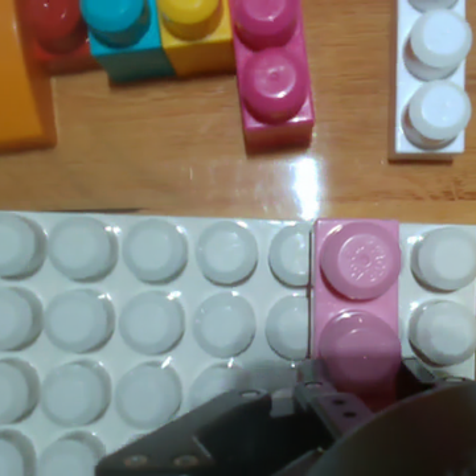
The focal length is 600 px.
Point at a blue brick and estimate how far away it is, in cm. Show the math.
Position in the image: (124, 33)
Endpoints: (91, 46), (158, 31)
Apparent size = √((158 − 91)² + (46 − 31)²) = 69 px
Real size ≈ 3.0 cm
Depth = focal length × real size / apparent size = 600 × 3.0 / 69 = 26.1 cm
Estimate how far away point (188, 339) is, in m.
0.263
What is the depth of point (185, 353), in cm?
26.3
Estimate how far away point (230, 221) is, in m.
0.262
